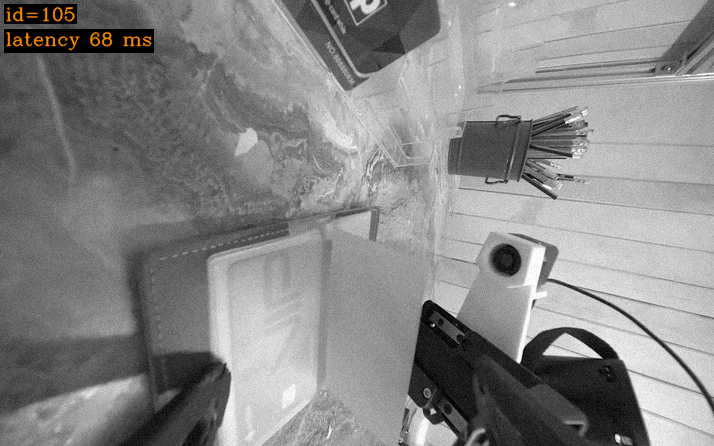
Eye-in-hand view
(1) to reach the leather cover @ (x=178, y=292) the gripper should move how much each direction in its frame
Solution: Left: 5.4 cm, up: 3.5 cm, forward: 0.3 cm.
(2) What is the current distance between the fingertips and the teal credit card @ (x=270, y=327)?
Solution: 4.1 cm.
